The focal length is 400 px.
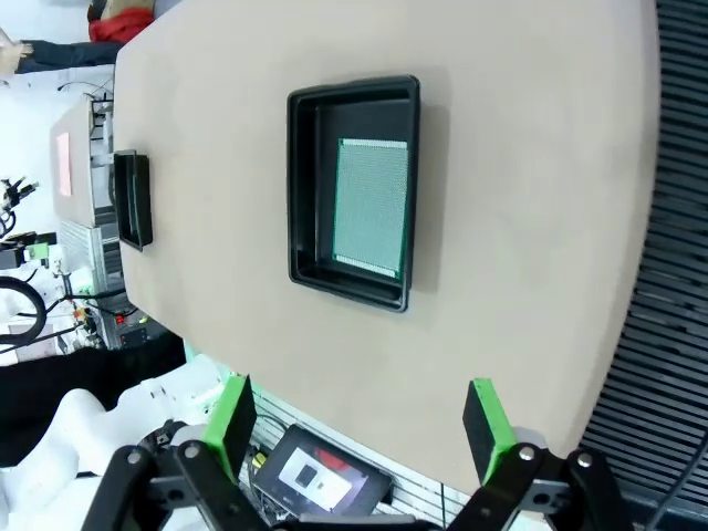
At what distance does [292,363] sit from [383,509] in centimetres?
39.3

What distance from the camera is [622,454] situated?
0.225 meters

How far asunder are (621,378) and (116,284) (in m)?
1.925

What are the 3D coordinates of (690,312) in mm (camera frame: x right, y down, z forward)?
(215, 23, 184)

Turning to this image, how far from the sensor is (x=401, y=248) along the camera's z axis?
0.345m

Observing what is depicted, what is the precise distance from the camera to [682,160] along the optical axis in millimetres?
173

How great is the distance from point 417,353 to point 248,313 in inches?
10.15

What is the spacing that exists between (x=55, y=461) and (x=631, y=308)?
926 mm

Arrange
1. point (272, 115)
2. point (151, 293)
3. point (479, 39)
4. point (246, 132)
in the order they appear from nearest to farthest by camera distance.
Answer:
point (479, 39) < point (272, 115) < point (246, 132) < point (151, 293)

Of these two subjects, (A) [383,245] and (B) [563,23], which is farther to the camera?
(A) [383,245]

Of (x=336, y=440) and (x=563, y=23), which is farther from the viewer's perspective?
(x=336, y=440)

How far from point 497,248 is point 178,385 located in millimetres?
780

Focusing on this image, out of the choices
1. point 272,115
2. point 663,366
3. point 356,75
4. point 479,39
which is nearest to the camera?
point 663,366

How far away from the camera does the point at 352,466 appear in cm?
64.8

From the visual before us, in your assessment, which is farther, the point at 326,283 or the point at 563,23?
the point at 326,283

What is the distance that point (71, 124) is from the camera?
1.515 metres

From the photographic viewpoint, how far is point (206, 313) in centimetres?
60.0

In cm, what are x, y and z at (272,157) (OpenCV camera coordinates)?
(-8.9, -13.3, 42.4)

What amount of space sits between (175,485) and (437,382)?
297 mm

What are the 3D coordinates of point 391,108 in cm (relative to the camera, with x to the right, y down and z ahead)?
(3.3, -14.4, 31.7)

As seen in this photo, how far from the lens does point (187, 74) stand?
0.505m

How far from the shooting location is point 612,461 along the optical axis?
0.760 ft

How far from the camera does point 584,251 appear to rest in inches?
9.70
